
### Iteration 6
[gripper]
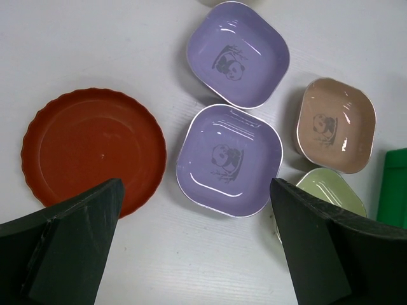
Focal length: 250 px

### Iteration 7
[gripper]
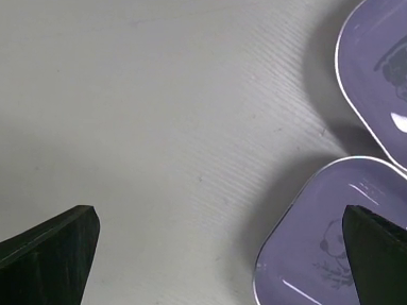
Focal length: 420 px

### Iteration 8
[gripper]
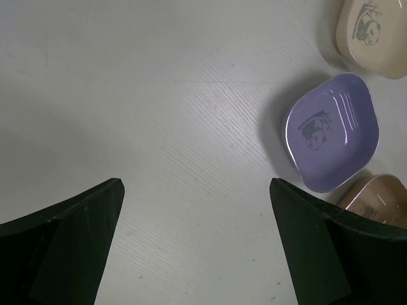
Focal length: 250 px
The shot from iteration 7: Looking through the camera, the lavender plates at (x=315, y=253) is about 332 mm away.
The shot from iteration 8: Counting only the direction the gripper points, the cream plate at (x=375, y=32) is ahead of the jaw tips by 279 mm.
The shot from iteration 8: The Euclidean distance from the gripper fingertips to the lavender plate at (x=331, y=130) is 290 mm.
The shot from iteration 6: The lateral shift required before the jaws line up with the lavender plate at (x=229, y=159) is 42 mm right.
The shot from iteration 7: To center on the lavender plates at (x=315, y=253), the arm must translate right.
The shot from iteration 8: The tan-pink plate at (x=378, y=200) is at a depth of 420 mm.
